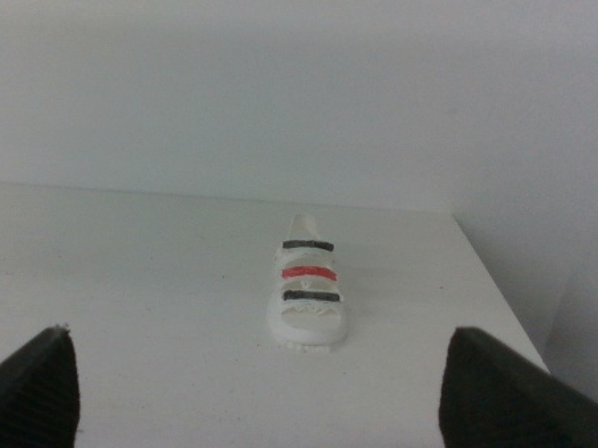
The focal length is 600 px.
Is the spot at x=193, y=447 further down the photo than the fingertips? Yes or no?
Yes
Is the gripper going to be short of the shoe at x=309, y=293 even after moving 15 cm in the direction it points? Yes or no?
Yes
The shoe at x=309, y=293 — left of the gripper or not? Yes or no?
No
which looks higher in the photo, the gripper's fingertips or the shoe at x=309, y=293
The shoe at x=309, y=293
